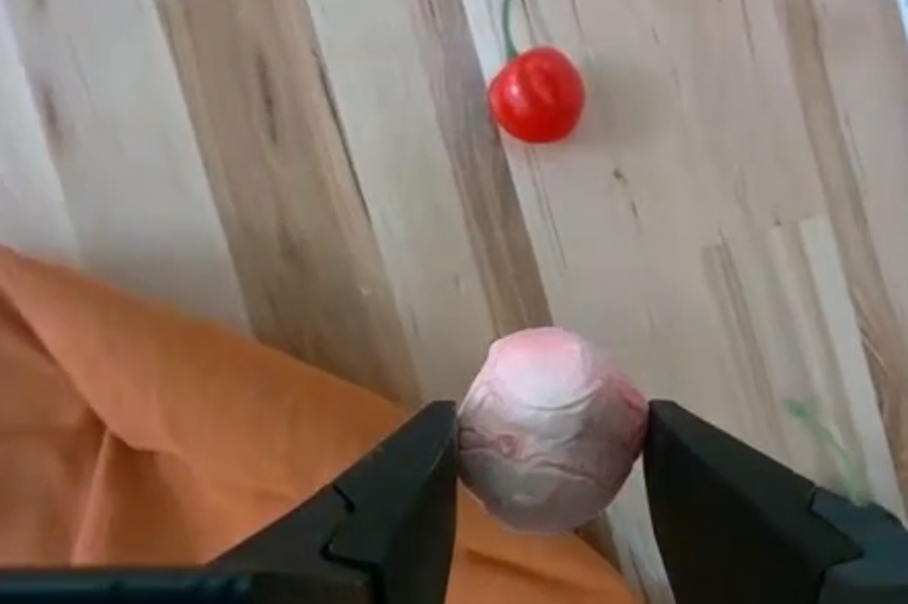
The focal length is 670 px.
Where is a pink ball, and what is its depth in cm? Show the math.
Position in the image: (549, 428)
Edges: (500, 521), (594, 347)
Size in pixels = √((594 - 500)² + (521 - 347)²) = 198 px
True size ≈ 3.0 cm
Depth = focal length × true size / size in pixels = 670 × 3.0 / 198 = 10.2 cm
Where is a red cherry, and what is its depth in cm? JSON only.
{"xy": [537, 95], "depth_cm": 17.8}
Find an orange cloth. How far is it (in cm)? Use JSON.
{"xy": [44, 418], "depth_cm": 19.3}
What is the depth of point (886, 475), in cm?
20.2
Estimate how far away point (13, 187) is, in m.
0.200
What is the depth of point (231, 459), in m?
0.176
